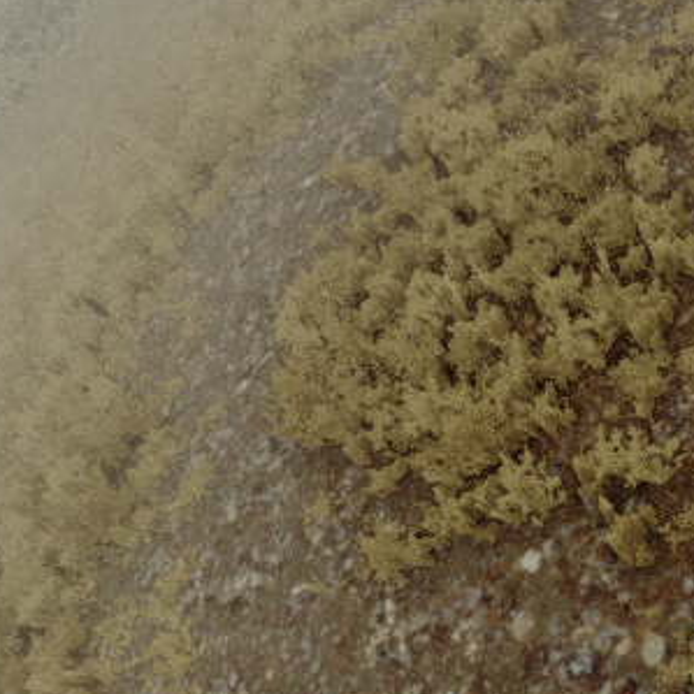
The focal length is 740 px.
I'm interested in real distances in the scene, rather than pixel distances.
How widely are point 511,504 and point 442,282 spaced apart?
103 inches

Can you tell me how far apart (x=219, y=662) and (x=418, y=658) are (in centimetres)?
215

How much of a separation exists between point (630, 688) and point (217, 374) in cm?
640

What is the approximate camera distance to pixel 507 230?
23.5 ft

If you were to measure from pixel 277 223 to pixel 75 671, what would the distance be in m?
5.96

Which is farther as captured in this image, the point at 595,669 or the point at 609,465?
the point at 609,465

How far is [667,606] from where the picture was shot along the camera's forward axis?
4.25m

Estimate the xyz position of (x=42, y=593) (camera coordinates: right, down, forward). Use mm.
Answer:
(-3184, 2696, 8659)

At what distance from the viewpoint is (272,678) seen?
6111mm

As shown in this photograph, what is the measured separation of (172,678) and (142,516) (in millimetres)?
2058

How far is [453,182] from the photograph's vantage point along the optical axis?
806cm

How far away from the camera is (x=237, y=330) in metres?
9.71

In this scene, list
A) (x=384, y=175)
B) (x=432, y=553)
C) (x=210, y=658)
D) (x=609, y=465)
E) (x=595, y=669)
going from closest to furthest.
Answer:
(x=595, y=669)
(x=609, y=465)
(x=432, y=553)
(x=210, y=658)
(x=384, y=175)

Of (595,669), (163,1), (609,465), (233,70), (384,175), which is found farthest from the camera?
(163,1)

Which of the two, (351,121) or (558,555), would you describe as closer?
(558,555)

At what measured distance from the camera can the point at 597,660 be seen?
14.3 ft

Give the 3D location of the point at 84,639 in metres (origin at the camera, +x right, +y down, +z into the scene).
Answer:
(-2.60, 3.03, 8.10)

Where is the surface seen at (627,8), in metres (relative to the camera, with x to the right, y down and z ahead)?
(3.19, -3.81, 8.16)

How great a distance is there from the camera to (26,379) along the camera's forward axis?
39.9 feet

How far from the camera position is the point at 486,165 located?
23.6 ft

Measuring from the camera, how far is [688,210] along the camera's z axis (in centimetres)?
593

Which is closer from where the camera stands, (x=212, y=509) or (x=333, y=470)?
(x=333, y=470)

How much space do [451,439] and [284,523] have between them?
2284mm
